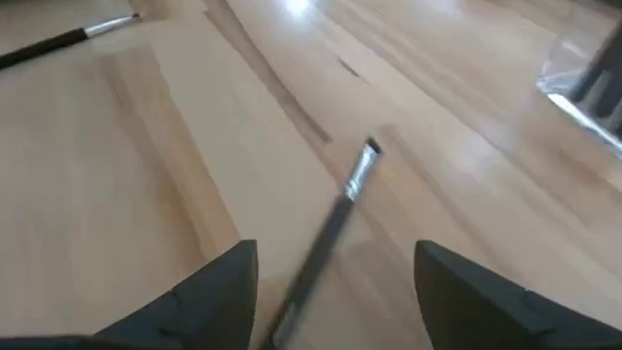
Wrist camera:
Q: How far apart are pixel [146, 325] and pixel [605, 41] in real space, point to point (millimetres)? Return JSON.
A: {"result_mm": 200}
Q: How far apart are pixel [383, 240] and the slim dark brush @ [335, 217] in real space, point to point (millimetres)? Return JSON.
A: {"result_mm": 19}
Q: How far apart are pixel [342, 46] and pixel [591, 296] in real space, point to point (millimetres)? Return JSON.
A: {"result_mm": 170}
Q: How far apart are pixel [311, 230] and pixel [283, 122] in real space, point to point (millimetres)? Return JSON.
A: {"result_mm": 62}
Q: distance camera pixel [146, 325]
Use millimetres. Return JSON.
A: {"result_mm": 59}
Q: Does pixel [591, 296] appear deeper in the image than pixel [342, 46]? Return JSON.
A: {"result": false}
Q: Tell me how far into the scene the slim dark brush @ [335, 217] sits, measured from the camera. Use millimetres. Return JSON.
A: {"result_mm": 140}
